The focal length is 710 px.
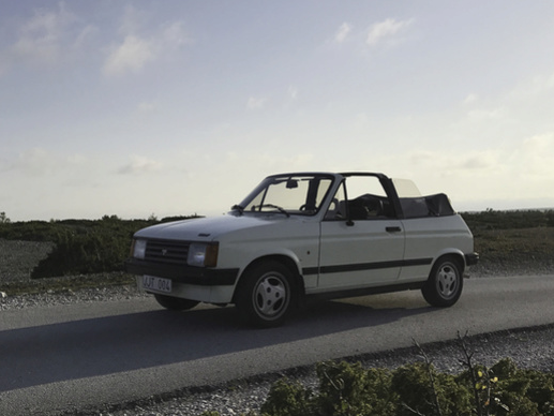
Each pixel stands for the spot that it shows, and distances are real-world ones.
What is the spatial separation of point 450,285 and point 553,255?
912cm

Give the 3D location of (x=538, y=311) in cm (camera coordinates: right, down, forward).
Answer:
(360, 142, 966)

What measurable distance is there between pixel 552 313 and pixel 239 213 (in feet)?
14.5

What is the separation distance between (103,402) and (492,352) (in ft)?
13.1

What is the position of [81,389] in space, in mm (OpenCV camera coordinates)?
(-1592, 1484, 5807)

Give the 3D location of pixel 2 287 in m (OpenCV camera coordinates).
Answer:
(-5.05, 1.47, 13.14)

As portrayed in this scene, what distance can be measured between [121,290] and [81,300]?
1.10 metres

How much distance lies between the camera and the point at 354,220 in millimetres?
8943

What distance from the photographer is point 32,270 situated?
58.0ft

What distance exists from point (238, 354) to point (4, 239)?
1986cm

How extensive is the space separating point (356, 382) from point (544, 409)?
94 centimetres

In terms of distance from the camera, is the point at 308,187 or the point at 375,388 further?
the point at 308,187

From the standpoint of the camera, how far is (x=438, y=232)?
9864mm

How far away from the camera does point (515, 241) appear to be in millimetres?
20757

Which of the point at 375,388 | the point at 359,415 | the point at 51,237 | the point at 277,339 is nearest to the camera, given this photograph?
the point at 359,415

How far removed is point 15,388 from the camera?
5.90 m

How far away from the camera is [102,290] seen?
1204 centimetres

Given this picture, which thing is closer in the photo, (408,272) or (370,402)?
(370,402)

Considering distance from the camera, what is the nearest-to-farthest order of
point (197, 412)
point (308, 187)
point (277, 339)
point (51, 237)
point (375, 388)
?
point (375, 388) < point (197, 412) < point (277, 339) < point (308, 187) < point (51, 237)

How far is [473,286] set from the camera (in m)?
12.4

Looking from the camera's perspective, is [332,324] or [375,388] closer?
[375,388]

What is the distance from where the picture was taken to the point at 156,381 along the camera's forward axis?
6.03 metres

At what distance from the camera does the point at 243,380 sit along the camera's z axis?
6095 mm
